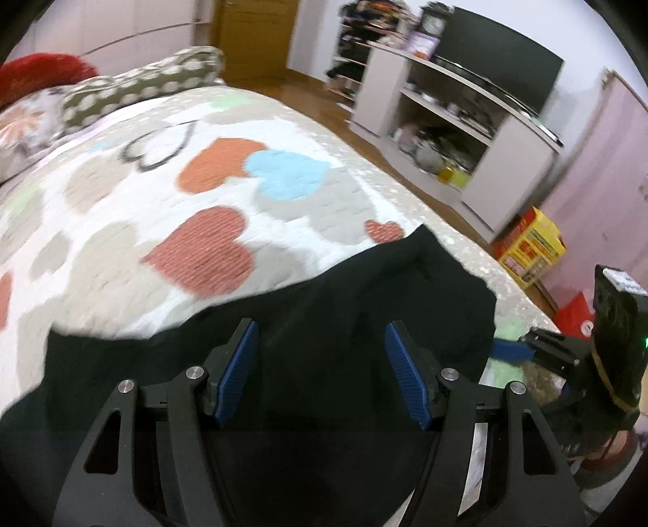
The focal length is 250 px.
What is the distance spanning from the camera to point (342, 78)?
67.03 inches

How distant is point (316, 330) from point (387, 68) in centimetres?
154.0

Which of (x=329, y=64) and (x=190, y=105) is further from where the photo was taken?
(x=329, y=64)

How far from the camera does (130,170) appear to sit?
0.754ft

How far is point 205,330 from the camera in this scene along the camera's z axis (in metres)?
0.135

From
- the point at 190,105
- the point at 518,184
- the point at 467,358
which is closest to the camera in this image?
the point at 467,358

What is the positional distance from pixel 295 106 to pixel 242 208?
2018 millimetres

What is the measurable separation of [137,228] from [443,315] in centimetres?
27.3

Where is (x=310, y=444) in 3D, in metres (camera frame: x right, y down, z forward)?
(-0.006, 0.098, 0.112)

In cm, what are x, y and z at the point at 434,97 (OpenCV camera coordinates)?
(62.9, -92.4, 104.6)

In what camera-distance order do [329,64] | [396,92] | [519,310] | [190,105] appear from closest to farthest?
[519,310], [190,105], [396,92], [329,64]

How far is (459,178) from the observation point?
1140mm

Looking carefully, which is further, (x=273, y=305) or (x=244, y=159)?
(x=244, y=159)

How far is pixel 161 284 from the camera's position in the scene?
163mm

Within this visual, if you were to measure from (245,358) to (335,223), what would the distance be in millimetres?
167

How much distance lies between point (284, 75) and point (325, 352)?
10.505 feet

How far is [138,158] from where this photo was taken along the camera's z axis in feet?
0.798

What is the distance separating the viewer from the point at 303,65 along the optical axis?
7.076 feet

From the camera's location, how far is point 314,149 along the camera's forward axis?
0.296 m

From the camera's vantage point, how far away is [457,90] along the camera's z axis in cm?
112.8

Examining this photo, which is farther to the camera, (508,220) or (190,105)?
(508,220)

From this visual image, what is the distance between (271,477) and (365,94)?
171.7cm

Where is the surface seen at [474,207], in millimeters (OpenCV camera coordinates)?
(806, -302, 1105)
